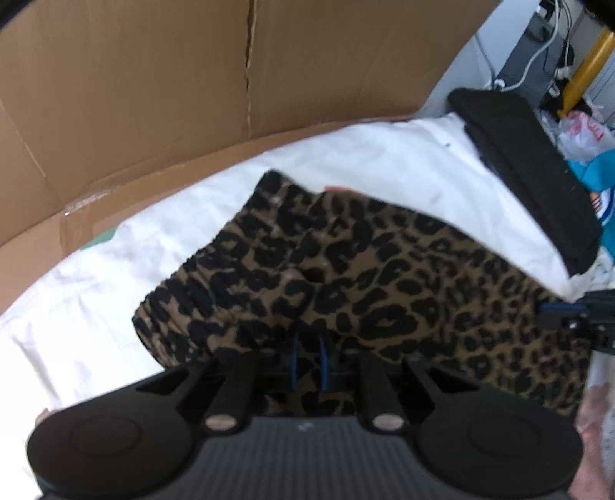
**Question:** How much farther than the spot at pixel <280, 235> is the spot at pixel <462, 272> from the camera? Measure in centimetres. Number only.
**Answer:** 3.6

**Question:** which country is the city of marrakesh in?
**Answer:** marrakesh is in morocco.

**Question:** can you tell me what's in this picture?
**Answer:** a black gripper is over a brown and black leopard print cloth lying on a white sheet, with cardboard behind it and some clutter off to the side.

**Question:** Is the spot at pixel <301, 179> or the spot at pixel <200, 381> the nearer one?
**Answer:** spot at pixel <200, 381>

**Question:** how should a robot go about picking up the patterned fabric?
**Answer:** pinch a fold or edge of it gently and lift slowly so it doesn't snag or drag the sheet along.

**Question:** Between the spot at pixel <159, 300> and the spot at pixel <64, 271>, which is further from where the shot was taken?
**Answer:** spot at pixel <64, 271>

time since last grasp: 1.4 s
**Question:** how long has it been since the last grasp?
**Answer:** 1.4 seconds

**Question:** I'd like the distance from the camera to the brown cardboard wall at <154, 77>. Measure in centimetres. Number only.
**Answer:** 15.4

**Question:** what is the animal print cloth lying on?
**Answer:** it's lying on a white sheet.

